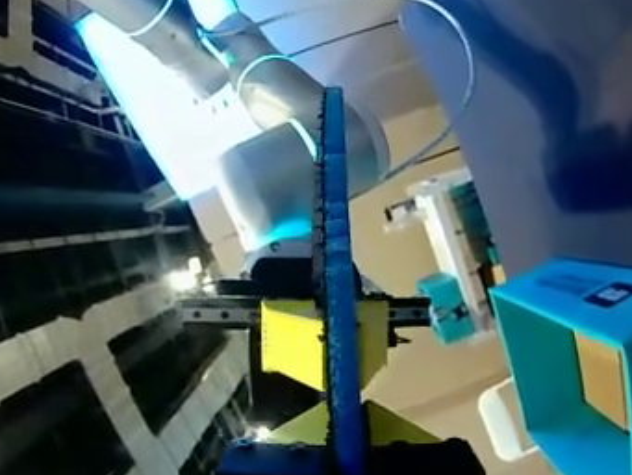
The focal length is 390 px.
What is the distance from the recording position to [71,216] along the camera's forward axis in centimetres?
437.9

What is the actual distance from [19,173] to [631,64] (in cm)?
527.8

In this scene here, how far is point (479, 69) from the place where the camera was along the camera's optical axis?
61.5cm

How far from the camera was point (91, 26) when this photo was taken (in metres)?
1.27

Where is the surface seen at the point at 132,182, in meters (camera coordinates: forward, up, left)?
(5.679, 0.871, 2.902)

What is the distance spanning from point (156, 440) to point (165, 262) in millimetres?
2738

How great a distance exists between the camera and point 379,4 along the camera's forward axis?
6.238 ft

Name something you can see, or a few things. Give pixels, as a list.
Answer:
- insole (332, 301)

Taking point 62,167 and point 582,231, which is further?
point 62,167

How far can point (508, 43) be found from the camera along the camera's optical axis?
47.6cm

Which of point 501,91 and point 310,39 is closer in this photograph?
point 501,91

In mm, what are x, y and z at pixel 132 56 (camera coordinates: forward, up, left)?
(1404, 761, 787)

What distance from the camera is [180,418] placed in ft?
16.35

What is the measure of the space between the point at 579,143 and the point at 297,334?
0.47 meters

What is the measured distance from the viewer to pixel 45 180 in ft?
13.44

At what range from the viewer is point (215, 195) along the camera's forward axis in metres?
2.18

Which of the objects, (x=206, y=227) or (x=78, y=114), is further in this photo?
(x=78, y=114)

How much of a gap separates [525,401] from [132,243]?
224.35 inches
